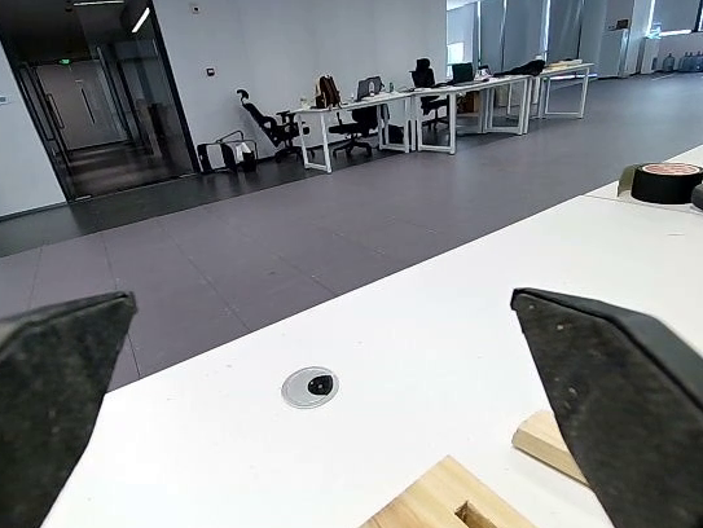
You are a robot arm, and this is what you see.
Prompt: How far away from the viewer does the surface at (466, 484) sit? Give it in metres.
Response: Estimated at 0.261 metres.

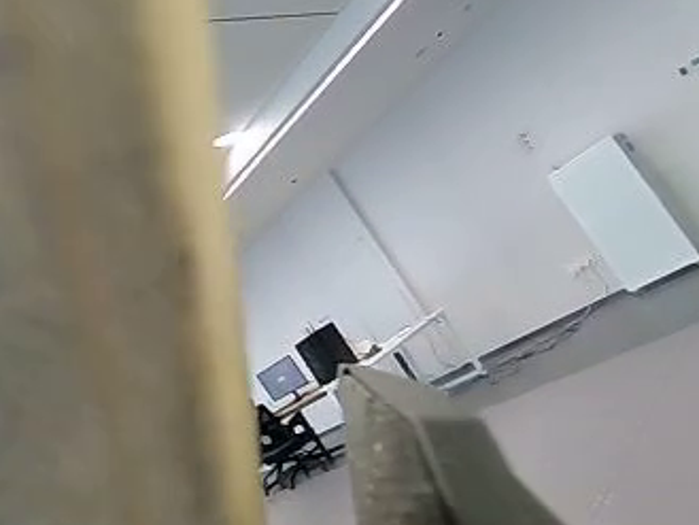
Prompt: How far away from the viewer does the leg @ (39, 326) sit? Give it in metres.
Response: Estimated at 0.049 metres.

